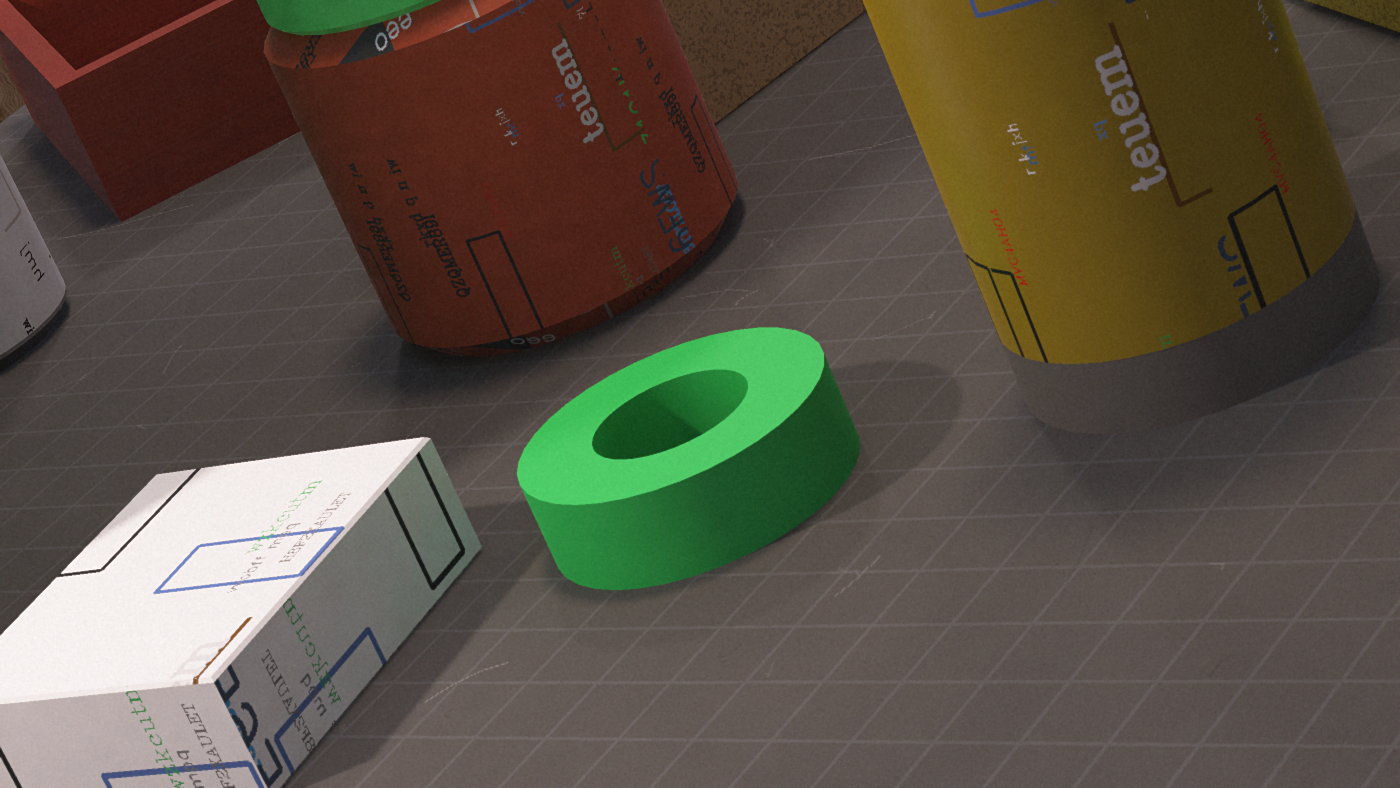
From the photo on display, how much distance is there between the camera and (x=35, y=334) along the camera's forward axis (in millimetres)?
1014

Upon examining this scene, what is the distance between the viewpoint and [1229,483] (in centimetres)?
71.0

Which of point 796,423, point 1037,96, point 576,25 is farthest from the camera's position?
point 576,25

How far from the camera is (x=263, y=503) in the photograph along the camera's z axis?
2.616 feet

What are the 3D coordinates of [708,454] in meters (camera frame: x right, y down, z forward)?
(0.002, 0.011, 0.757)

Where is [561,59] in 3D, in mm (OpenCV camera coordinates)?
(-29, -70, 863)

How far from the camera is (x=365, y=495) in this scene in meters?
0.781

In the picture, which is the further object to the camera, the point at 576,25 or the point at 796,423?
the point at 576,25

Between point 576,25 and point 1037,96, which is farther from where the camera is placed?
point 576,25

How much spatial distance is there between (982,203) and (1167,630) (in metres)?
0.098

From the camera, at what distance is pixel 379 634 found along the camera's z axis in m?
0.776

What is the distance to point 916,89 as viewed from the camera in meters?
0.729

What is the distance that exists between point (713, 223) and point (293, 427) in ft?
0.337

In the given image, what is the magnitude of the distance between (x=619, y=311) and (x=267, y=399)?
0.090 meters

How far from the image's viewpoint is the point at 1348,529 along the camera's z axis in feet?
2.228

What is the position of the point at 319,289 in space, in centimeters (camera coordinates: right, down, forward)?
(-9.0, -2.5, 97.5)

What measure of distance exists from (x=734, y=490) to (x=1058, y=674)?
0.100 metres

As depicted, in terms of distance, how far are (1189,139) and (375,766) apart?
18.3cm

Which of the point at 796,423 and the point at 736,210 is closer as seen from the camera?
the point at 796,423

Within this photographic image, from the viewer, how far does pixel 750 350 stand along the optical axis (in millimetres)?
792

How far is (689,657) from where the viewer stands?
2.397 ft

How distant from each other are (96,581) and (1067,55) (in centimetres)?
22.1

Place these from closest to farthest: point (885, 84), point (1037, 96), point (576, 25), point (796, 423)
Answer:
1. point (1037, 96)
2. point (796, 423)
3. point (576, 25)
4. point (885, 84)
